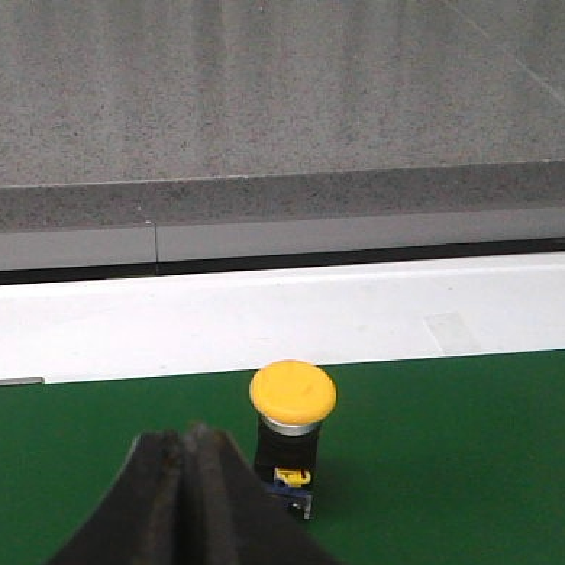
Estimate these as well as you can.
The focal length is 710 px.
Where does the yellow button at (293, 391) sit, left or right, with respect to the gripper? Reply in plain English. My answer: right.
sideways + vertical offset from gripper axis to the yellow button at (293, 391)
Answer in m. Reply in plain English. Move the gripper 0.055 m right and 0.075 m down.
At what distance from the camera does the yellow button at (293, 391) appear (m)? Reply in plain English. It's roughly 0.328 m from the lens.
